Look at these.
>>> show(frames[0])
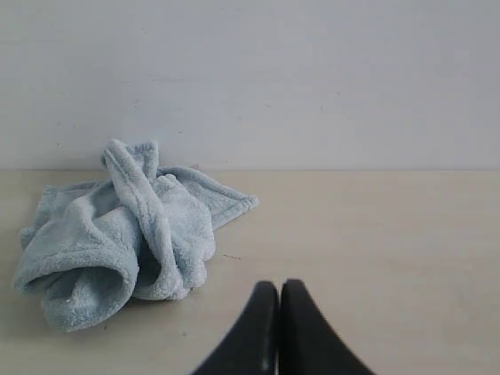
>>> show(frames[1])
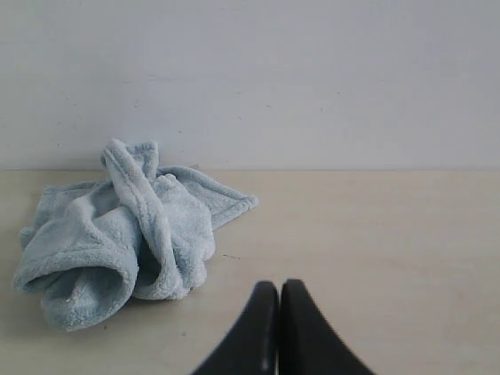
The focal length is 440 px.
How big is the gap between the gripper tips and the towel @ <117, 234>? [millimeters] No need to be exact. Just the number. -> 300
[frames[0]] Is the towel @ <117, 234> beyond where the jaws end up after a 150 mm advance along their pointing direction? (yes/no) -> Yes.
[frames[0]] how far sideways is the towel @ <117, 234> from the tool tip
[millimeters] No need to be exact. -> 141 left
